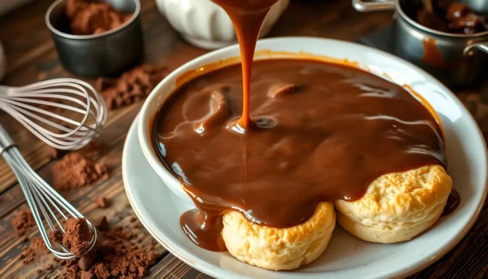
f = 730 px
Estimate the actual length of the golden biscuit @ (398, 205).
Options: 2.7 inches | 1.4 inches
-> 2.7 inches
If I'm looking through this camera, how far away is the golden biscuit @ (398, 205)?
Options: 35.5 inches | 7.5 inches | 16.4 inches | 3.5 inches
-> 16.4 inches
